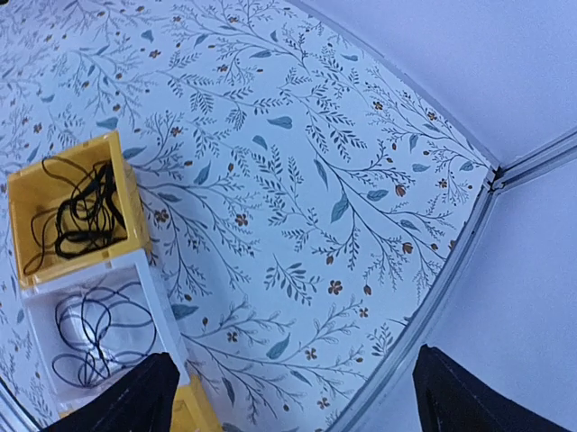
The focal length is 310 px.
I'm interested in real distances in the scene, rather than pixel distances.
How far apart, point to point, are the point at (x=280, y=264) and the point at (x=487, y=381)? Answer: Around 25 cm
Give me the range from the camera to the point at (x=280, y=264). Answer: Around 33 cm
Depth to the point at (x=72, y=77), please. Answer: Around 34 cm
